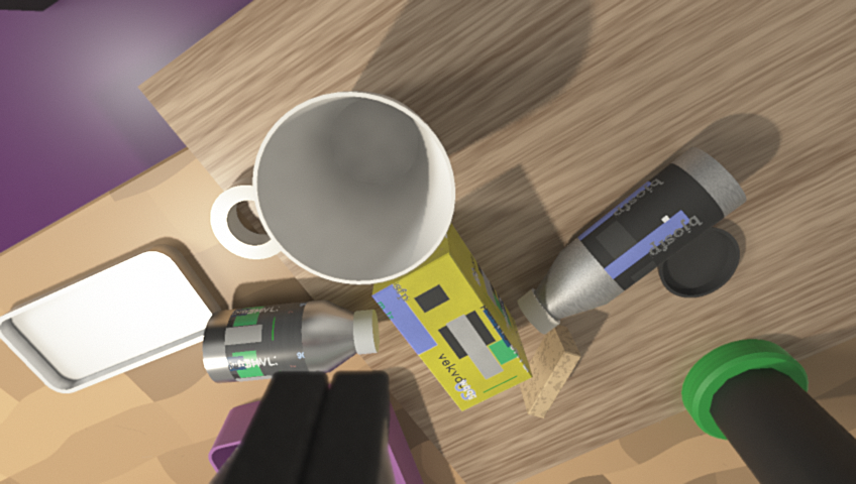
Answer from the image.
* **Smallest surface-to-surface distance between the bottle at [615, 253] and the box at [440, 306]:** 1.2 cm
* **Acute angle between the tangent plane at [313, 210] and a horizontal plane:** 82°
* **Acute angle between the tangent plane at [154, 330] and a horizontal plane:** 0°
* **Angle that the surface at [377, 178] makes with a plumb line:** 90°
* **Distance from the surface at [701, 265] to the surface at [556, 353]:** 12.3 cm
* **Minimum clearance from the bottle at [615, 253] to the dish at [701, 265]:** 1.1 cm
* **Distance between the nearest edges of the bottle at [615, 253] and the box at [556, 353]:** 1.4 cm
